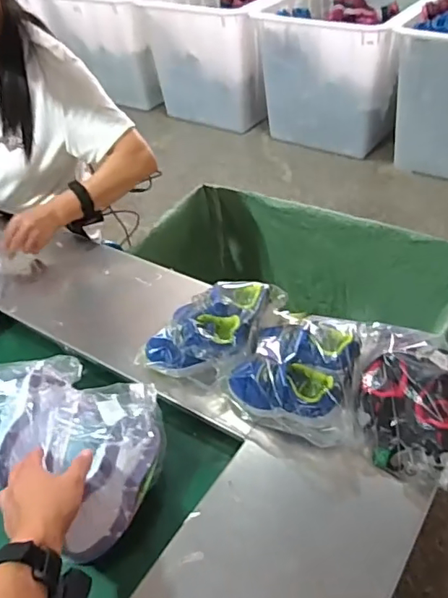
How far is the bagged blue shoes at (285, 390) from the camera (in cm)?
74.3
